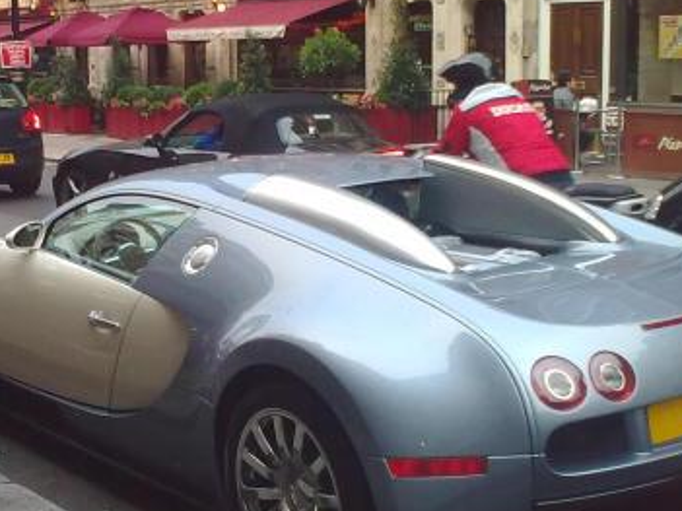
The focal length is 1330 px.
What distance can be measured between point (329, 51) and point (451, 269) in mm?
19735

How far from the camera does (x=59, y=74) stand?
30.9 meters

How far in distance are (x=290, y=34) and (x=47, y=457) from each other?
23.3 meters

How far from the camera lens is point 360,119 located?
12143 mm

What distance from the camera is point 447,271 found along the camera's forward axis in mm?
4276

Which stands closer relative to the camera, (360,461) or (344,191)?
(360,461)

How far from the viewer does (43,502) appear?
483cm

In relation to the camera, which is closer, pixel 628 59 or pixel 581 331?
pixel 581 331

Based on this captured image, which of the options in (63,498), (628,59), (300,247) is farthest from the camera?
(628,59)

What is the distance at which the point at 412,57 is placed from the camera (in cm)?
2174

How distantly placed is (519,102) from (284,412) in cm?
410

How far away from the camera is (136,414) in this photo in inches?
188

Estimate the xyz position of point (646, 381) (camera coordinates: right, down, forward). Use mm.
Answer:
(882, 367, 3889)

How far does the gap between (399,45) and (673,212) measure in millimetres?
14926

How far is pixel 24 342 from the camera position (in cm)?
550

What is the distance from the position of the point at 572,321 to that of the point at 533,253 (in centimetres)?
117

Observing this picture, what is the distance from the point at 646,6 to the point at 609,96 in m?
1.51

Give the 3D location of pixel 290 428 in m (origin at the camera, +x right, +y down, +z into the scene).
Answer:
(-0.16, 0.53, 4.07)

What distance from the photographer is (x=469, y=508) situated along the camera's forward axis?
3.71m

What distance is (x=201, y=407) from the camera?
443 cm

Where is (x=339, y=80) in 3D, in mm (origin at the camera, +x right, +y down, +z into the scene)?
(-45, -3536, 26961)

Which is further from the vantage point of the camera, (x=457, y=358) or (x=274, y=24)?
(x=274, y=24)

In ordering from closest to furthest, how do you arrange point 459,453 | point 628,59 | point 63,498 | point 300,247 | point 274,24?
point 459,453 → point 300,247 → point 63,498 → point 628,59 → point 274,24
